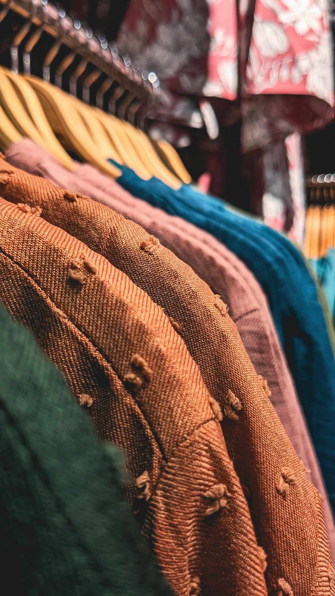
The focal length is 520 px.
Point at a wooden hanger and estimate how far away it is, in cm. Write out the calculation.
Location: (39, 119)
Edges: (6, 69), (71, 170)
Span in the image = sqrt((71 - 6)**2 + (170 - 69)**2) = 120 px
True span ~ 15.0 cm
Distance from the camera = focal length * true span / span in the image = 520 * 15.0 / 120 = 65.0 cm
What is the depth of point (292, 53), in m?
0.926
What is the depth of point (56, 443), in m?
0.376
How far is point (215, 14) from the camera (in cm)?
87.8
